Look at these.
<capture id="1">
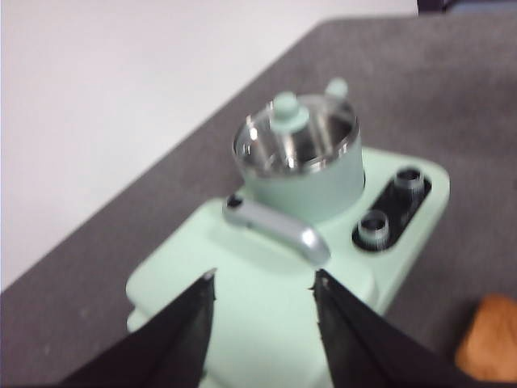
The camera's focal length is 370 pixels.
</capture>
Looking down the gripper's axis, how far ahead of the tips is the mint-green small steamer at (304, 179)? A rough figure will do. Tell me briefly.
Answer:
About 0.28 meters along the axis.
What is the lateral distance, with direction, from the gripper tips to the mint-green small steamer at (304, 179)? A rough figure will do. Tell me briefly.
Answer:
About 0.04 meters right.
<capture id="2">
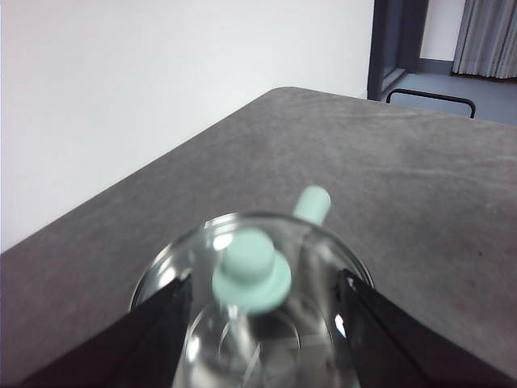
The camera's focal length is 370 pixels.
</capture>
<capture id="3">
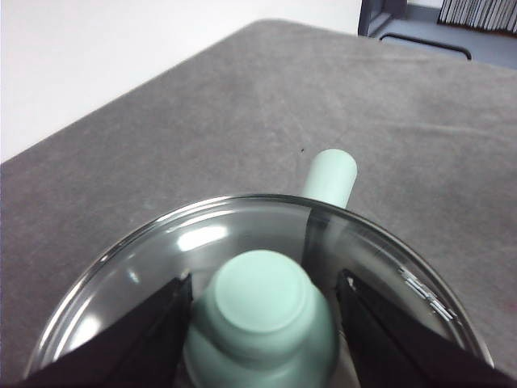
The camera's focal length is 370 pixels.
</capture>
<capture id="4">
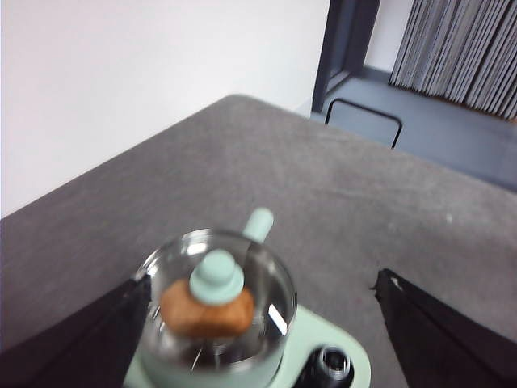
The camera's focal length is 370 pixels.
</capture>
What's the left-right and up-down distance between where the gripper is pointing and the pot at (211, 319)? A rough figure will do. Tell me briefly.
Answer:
Adjust 0.05 meters left and 0.15 meters down.
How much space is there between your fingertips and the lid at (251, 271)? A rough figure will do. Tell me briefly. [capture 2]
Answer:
0.10 meters, roughly.
